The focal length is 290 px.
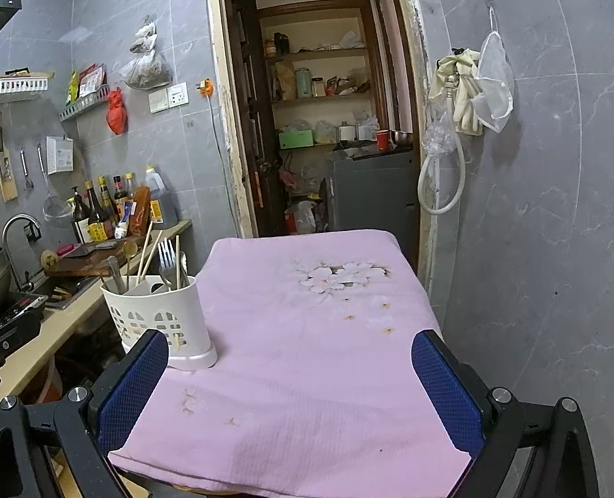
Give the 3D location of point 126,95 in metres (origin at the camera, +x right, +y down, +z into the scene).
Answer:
(-0.725, -0.632, 0.889)

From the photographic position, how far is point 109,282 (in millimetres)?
396

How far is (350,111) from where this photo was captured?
2103mm

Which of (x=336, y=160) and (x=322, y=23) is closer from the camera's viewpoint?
(x=336, y=160)

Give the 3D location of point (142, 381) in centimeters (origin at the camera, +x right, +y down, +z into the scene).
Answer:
(-5.5, 4.5, 7.9)

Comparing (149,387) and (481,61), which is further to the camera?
(481,61)

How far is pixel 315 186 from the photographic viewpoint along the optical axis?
217.1cm

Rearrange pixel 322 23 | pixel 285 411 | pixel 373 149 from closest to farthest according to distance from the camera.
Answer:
pixel 285 411 < pixel 373 149 < pixel 322 23

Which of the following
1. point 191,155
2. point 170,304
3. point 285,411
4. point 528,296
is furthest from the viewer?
point 191,155

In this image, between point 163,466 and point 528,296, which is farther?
point 528,296

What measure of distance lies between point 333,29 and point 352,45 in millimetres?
236

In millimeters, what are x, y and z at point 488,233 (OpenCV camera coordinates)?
(565, -48, 771)

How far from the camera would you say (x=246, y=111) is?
107.6 cm

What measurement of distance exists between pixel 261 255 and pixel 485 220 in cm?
68.8

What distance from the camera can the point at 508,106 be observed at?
19.43 inches

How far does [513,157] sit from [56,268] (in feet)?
4.682

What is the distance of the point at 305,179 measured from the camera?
7.165 feet

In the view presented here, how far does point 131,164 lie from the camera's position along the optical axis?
1013mm

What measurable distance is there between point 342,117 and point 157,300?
215.5 centimetres

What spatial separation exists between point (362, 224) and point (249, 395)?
3.969 ft

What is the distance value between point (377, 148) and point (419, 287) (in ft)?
3.763

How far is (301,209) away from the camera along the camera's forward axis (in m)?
2.005

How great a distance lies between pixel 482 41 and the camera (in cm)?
54.8
